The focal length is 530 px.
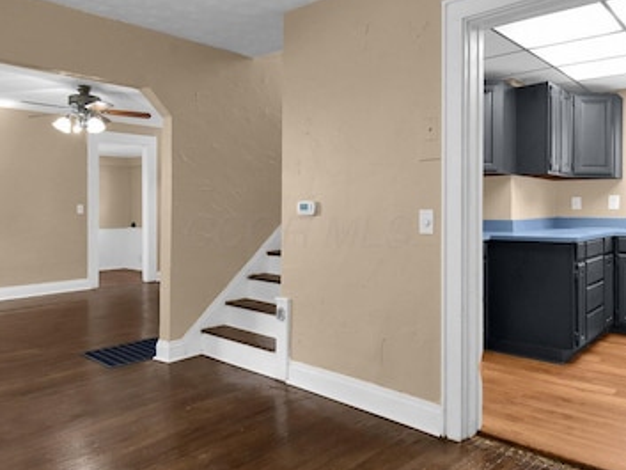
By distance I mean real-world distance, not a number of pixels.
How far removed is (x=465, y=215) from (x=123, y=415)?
2148 millimetres

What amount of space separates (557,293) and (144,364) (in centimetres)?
313

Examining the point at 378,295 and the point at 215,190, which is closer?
the point at 378,295

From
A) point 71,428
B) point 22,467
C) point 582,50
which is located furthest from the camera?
point 582,50

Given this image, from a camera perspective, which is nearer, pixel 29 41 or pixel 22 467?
pixel 22 467

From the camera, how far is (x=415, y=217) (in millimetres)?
2848

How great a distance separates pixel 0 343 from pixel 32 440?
2.21m

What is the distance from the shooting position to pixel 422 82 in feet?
9.16

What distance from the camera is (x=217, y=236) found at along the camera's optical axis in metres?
4.30

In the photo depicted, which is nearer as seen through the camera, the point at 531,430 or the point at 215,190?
the point at 531,430

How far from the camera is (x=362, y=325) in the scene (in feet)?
10.2

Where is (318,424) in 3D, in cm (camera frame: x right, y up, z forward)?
(3, -102, 288)

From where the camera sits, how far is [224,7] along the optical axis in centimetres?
337

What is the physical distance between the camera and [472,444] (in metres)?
2.66

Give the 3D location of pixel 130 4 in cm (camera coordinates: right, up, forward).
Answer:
(-115, 144, 329)

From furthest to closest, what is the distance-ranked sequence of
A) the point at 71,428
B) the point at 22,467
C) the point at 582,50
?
the point at 582,50 > the point at 71,428 > the point at 22,467

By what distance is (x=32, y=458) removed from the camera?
2.44 meters

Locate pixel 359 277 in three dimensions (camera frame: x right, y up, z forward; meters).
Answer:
(0.27, -0.25, 3.13)

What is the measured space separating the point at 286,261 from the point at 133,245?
289 inches

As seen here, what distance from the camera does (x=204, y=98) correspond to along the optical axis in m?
4.17

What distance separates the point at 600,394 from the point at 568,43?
234cm

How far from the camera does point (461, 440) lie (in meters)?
2.69

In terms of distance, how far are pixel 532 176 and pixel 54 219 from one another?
5.80 meters
